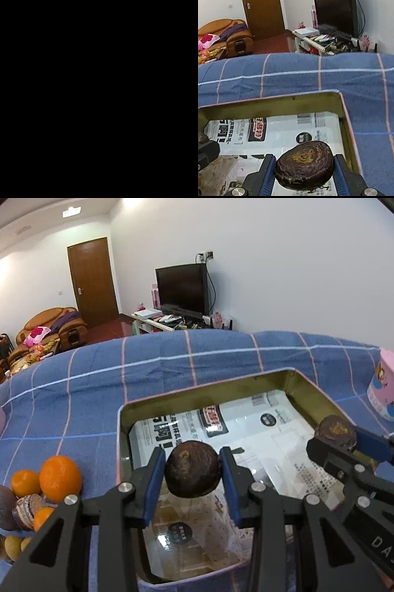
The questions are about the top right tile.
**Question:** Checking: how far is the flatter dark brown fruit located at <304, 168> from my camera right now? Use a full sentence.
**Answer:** Measured from the camera, the flatter dark brown fruit located at <304, 168> is 10.4 centimeters away.

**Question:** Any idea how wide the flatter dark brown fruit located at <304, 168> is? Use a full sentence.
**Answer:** The true width of the flatter dark brown fruit located at <304, 168> is 3.7 centimeters.

